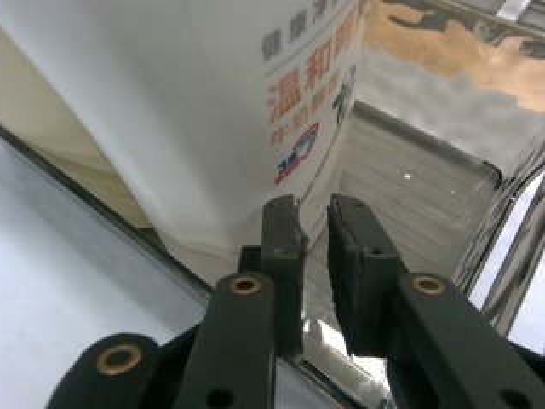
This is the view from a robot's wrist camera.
**how far away is pixel column 392, row 128 from pixel column 428, row 74
[mm] A rough figure will do. Tell me briefly.**
Roughly 39 millimetres in a straight line.

**For the log: distance between pixel column 394, row 34 and pixel column 86, row 150, in mm? A rough figure will do. Tell me briefly.**
Straight line: 148 millimetres.

**How far back from the lens is pixel column 4, row 295, in mm? A rough figure will do. Answer in a sentence.**
It's 182 millimetres away.

